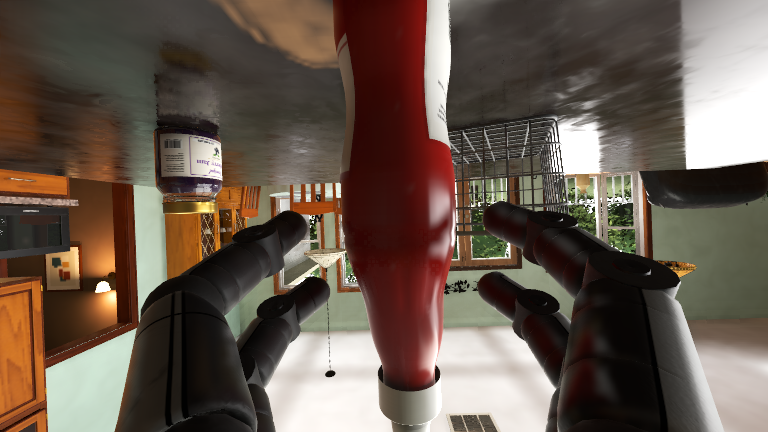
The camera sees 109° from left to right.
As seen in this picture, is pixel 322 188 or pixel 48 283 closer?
pixel 322 188

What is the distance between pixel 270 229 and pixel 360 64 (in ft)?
0.234

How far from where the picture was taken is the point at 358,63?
10.4cm

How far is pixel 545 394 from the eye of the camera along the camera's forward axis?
2939 millimetres

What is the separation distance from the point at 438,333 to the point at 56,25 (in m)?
0.274

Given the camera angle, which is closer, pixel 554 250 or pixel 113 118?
pixel 554 250

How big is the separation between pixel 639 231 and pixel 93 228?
27.623 ft

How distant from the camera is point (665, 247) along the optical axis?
469.0cm

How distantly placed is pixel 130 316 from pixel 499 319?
500.6 centimetres

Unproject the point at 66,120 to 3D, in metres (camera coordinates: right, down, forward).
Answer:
(-0.353, -0.106, 0.307)

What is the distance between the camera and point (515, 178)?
4707 mm

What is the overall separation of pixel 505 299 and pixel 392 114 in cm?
9.2

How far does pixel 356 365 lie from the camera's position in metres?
3.648

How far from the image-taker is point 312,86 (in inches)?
9.80

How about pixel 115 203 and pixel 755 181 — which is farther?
pixel 115 203

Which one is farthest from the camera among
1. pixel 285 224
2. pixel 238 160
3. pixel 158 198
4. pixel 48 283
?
pixel 48 283

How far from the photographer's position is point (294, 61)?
208 millimetres

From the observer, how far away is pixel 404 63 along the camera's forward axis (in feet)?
0.328

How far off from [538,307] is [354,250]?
0.252 ft

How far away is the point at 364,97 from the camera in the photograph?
0.342ft

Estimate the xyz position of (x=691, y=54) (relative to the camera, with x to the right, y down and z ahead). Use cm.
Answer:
(24.4, -12.8, 21.9)

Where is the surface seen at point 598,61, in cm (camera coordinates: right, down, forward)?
(17.4, -12.5, 22.4)

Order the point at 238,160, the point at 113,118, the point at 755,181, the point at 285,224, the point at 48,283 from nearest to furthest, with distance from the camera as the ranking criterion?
1. the point at 285,224
2. the point at 113,118
3. the point at 238,160
4. the point at 755,181
5. the point at 48,283
